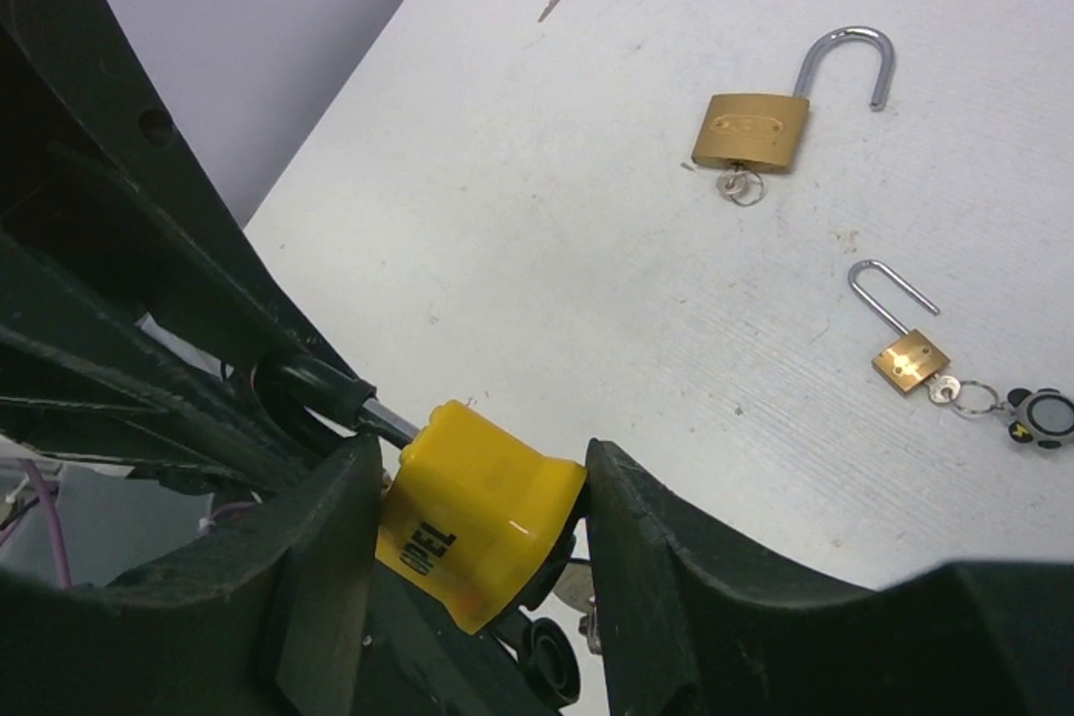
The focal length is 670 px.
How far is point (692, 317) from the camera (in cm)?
45.5
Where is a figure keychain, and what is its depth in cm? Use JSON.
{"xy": [1050, 421], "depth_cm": 33.1}
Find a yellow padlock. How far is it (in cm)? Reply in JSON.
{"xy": [480, 498], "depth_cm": 12.9}
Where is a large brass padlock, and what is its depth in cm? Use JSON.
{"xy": [752, 129], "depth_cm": 45.1}
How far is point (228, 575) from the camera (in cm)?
7.2
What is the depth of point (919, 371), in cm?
37.2
